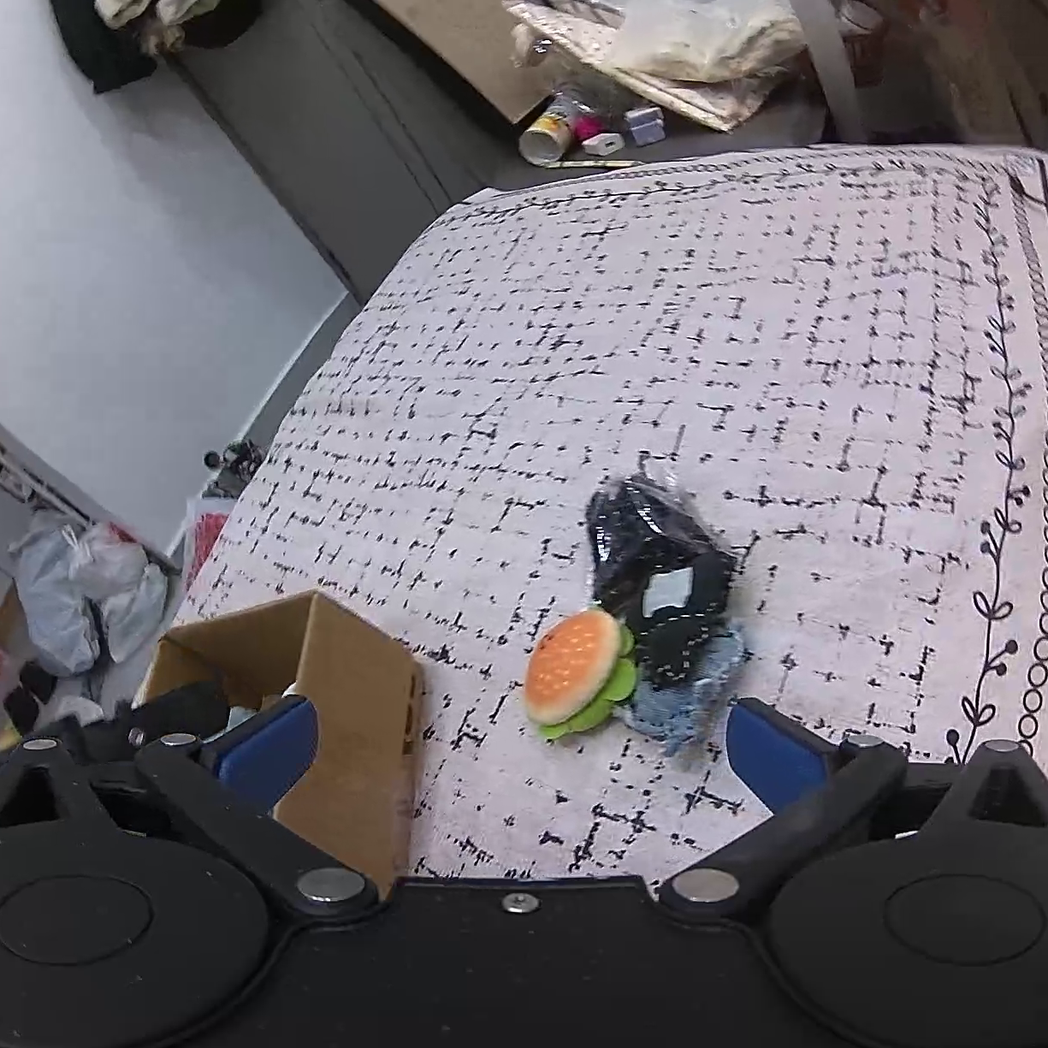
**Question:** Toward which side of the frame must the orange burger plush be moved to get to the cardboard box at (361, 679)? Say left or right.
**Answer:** left

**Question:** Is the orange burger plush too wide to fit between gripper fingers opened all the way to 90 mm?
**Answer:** No.

